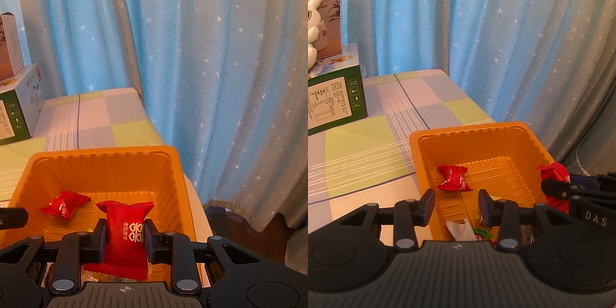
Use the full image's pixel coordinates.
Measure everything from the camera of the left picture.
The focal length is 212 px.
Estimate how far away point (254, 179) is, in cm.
89.5
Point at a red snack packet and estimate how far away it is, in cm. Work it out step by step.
Position in the image: (65, 204)
Endpoints: (57, 194), (73, 213)
Apparent size = √((73 − 57)² + (213 − 194)²) = 25 px
Physical size ≈ 3.4 cm
Distance = focal length × physical size ÷ apparent size = 212 × 3.4 ÷ 25 = 28.8 cm
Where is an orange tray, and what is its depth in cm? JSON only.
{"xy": [97, 152], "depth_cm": 29.1}
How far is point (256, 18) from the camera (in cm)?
42.4
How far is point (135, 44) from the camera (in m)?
0.558
